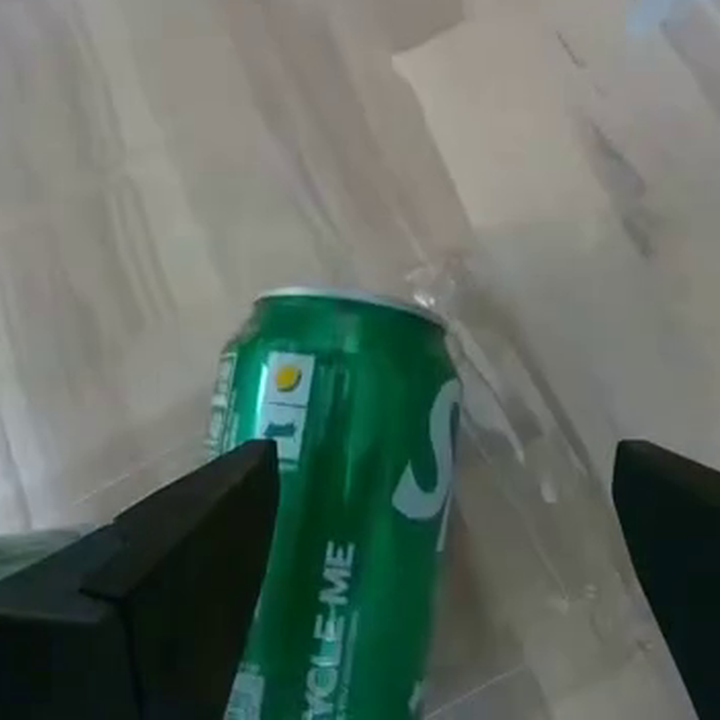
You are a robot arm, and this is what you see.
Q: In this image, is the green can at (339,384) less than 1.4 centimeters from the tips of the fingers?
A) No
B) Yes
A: A)
